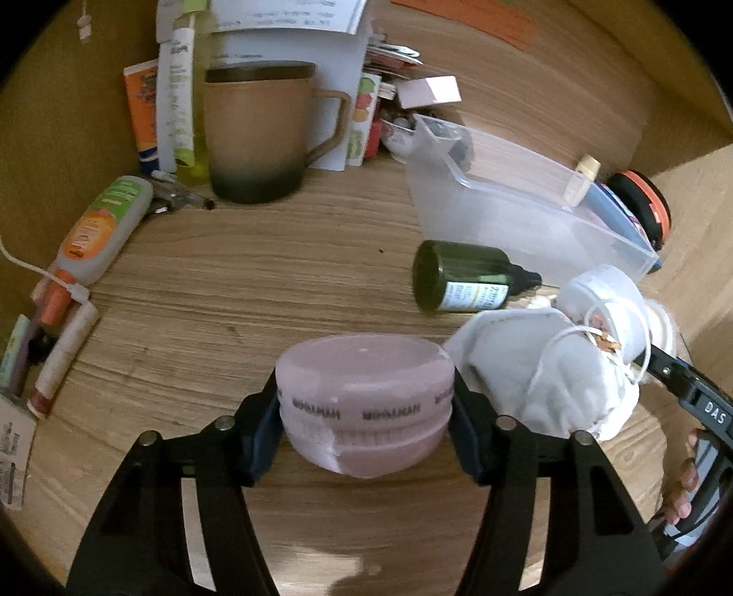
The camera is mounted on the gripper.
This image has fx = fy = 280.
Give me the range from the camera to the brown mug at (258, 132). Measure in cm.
16.4 cm.

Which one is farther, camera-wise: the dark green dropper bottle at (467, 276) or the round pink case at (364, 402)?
Probably the dark green dropper bottle.

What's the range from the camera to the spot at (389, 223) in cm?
Estimated at 22.4 cm.

